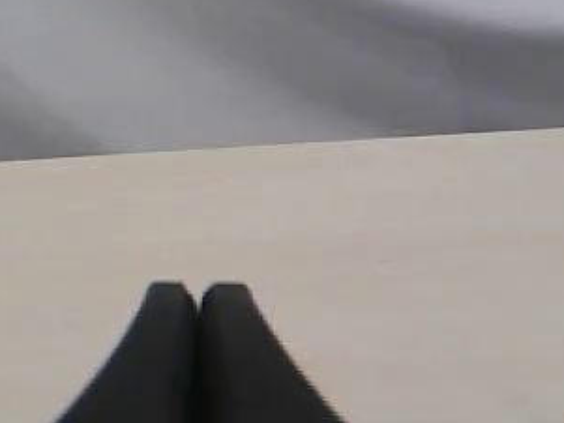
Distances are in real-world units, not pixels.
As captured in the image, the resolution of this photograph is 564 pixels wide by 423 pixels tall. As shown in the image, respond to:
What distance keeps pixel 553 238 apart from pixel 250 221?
0.18 m

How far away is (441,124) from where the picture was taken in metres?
0.94

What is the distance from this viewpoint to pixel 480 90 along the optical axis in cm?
92.2

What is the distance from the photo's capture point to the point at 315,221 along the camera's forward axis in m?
0.59

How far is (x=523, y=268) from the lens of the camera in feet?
1.74

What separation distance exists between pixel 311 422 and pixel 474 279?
450mm

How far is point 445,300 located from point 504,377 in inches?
2.50

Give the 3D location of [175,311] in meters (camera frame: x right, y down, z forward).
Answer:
(-0.012, 0.012, 0.107)

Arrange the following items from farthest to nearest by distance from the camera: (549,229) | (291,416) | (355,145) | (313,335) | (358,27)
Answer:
(358,27)
(355,145)
(549,229)
(313,335)
(291,416)

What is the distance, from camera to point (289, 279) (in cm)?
53.1

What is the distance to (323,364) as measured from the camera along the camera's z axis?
18.32 inches

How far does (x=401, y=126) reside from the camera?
0.95 meters

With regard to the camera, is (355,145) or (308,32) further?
(308,32)

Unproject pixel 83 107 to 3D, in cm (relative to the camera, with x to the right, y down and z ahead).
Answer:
(-20.7, -10.8, 94.5)

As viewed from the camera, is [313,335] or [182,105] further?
[182,105]

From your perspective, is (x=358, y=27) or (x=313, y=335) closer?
(x=313, y=335)

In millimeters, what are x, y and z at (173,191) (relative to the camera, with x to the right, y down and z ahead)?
(-74, -13, 628)

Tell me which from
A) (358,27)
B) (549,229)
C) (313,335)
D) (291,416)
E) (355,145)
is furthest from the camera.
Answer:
(358,27)

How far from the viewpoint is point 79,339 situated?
48.8cm

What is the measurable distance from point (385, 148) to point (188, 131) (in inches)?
13.16

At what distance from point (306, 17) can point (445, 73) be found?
14.5cm

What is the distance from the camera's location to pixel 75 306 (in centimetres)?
51.3

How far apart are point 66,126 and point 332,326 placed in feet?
1.80
